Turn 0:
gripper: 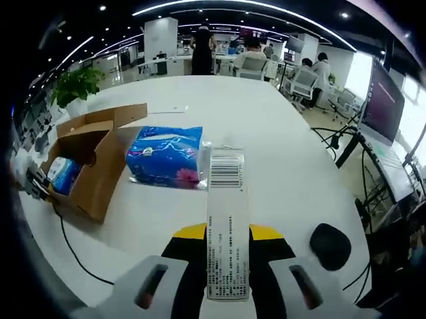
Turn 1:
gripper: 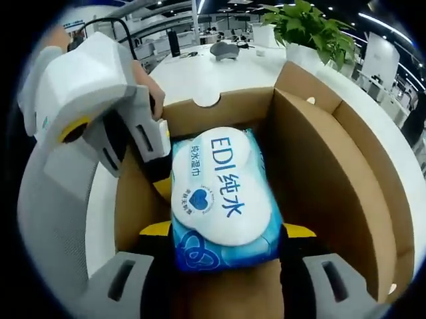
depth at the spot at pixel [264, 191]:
99 mm
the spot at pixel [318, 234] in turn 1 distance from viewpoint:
93 mm
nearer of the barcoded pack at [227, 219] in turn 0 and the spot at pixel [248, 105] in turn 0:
The barcoded pack at [227, 219] in turn 0
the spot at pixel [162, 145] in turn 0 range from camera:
208 mm
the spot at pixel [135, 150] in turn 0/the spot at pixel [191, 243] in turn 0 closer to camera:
The spot at pixel [191, 243] in turn 0
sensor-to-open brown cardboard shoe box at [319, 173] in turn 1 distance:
94 mm
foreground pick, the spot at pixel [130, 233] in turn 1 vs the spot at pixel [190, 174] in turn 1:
The spot at pixel [130, 233] in turn 1
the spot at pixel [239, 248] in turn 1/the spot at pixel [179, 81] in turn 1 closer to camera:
The spot at pixel [239, 248] in turn 1
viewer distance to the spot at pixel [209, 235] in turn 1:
82 mm
